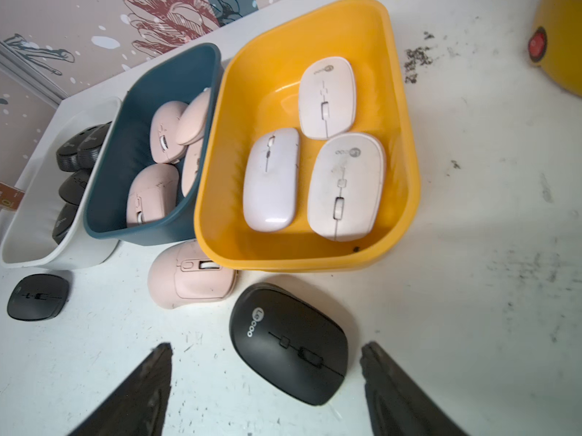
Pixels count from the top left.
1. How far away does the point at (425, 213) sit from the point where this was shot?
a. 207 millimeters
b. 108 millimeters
a
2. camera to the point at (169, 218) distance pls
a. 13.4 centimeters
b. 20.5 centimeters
b
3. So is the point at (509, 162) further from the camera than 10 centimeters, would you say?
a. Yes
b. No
a
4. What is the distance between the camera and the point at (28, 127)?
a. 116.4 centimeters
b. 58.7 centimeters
b
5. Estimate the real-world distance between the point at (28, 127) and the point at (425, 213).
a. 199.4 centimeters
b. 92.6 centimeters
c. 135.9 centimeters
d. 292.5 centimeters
b
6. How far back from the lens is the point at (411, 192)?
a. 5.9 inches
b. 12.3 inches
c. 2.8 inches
a
